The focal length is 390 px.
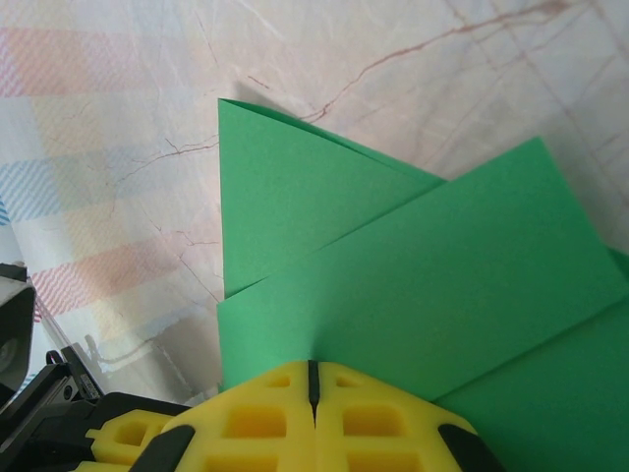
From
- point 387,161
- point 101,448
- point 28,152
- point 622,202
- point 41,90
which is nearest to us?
point 622,202

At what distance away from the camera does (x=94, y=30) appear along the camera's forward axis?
128 millimetres

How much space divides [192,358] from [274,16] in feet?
0.436

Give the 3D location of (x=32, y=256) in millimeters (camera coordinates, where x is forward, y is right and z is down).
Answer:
(459, -332, 22)

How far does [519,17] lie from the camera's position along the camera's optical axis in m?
0.043

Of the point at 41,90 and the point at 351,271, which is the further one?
the point at 41,90

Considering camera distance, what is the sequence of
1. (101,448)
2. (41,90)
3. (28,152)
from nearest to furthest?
(101,448), (41,90), (28,152)

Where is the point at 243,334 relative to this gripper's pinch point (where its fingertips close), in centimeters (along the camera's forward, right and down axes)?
(1.5, -2.0, -0.8)

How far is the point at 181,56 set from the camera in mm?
96

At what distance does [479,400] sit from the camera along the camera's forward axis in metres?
0.063

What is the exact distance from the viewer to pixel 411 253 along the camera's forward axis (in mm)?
63

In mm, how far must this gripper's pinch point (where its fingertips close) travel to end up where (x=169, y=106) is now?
84

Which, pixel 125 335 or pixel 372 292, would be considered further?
pixel 125 335

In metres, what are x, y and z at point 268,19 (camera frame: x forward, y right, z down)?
(0.071, -0.008, -0.040)

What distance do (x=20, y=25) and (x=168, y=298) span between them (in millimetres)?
159

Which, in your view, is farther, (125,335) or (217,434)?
(125,335)

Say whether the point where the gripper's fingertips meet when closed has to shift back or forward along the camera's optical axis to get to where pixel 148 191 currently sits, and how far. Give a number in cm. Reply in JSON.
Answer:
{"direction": "forward", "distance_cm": 4.4}

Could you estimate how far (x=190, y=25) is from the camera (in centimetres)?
8.9

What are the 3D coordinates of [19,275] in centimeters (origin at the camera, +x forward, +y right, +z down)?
(12.3, -9.4, 1.2)

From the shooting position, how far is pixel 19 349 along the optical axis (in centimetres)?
12.2

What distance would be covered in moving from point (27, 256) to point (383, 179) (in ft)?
1.928

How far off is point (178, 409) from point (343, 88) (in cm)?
14.0

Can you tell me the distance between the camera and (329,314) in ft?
0.267

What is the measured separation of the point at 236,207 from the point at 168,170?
1.59 inches

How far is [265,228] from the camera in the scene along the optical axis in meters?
0.088

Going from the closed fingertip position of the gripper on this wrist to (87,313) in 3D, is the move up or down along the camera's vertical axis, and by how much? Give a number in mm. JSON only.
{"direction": "down", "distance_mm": 25}

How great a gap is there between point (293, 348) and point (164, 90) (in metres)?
0.078
